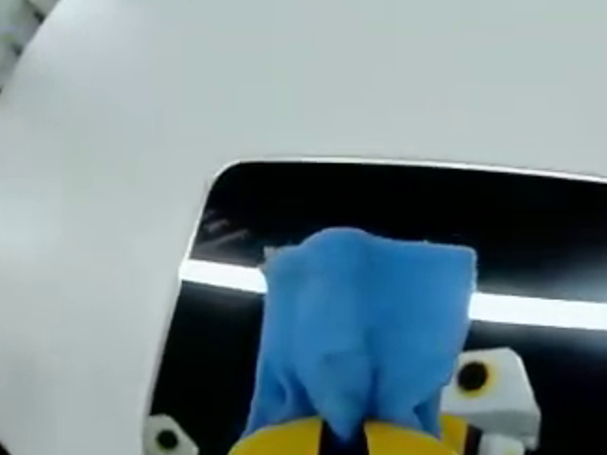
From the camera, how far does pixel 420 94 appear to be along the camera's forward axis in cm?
17.3

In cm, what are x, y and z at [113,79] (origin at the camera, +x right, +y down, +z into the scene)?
(-17.1, -13.4, 30.9)

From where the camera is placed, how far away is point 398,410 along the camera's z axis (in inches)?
3.97

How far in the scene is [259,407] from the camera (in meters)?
0.119

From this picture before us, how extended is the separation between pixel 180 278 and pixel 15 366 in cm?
19.1

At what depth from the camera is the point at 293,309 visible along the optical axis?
0.372ft

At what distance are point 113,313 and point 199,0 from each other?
0.267 m

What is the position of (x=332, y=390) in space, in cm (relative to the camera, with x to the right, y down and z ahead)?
(0.8, 4.4, 10.1)

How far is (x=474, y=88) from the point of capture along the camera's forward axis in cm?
16.3

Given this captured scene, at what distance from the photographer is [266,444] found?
8.9 centimetres

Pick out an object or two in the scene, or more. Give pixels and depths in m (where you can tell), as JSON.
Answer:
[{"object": "cleaning cloth", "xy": [362, 330], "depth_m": 0.107}, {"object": "mirror", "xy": [602, 386]}]

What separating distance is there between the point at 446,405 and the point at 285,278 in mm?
70

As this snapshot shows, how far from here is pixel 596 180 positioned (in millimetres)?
122

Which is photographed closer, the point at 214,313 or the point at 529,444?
the point at 529,444

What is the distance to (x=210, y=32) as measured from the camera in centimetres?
26.7

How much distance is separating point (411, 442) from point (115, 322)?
0.175 meters

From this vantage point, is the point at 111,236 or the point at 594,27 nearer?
the point at 594,27

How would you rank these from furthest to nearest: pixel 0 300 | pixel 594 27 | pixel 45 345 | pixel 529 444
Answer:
pixel 0 300 → pixel 45 345 → pixel 594 27 → pixel 529 444
